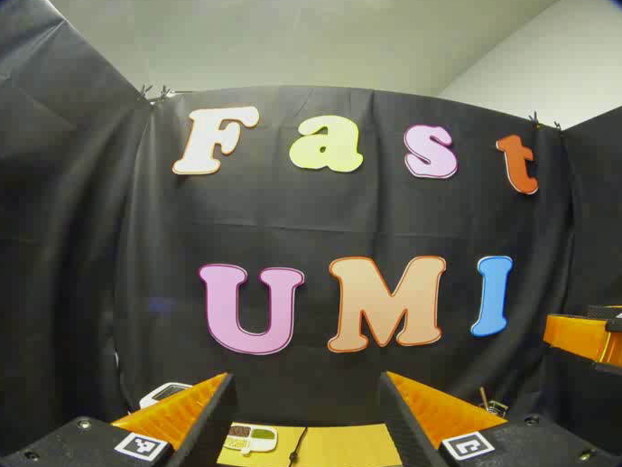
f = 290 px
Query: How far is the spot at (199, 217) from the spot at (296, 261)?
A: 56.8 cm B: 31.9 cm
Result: B: 31.9 cm
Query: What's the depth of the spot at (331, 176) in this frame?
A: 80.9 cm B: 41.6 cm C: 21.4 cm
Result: A: 80.9 cm
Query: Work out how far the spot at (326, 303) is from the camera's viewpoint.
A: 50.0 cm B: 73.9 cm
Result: B: 73.9 cm
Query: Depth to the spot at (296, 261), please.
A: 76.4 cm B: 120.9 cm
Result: A: 76.4 cm
